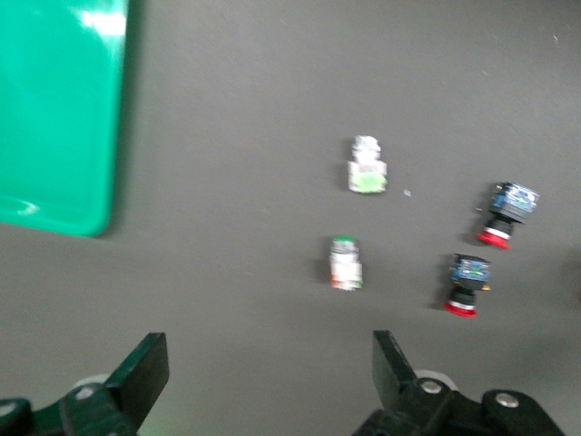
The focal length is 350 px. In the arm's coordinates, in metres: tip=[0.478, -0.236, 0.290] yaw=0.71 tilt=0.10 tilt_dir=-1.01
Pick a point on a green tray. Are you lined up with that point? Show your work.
Green tray: pixel (61, 45)
Where the gripper would land: (288, 228)
Gap right in the image ~ -0.260 m
Gap up in the image ~ 0.222 m
Image right, in the arm's axes = (cos(yaw), sin(yaw)) = (cos(0.71), sin(0.71)) = (0.758, 0.652)
Image up, in the arm's axes = (-sin(yaw), cos(yaw)) = (-0.652, 0.758)
Move = gap right * image right + gap up * image up = -0.260 * (0.758, 0.652) + 0.222 * (-0.652, 0.758) = (-0.342, -0.001) m
Goal = tip + move = (0.478, -0.236) + (-0.342, -0.001) = (0.136, -0.237) m
Length of the move = sqrt((-0.342)**2 + (-0.001)**2) = 0.342 m
Lined up (within 0.02 m)? 0.342 >= 0.02, so no
